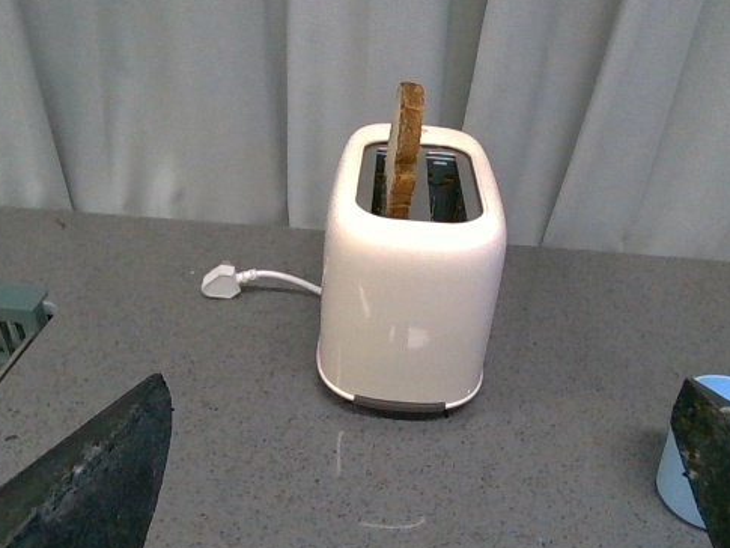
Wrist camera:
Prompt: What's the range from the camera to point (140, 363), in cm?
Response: Approximately 51.4 cm

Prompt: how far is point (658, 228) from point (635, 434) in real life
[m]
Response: Approximately 0.317 m

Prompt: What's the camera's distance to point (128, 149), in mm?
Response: Approximately 703 mm

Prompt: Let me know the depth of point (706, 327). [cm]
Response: Approximately 60.7 cm

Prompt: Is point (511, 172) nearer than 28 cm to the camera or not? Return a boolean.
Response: False

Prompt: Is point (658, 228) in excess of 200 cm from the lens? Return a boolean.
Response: False

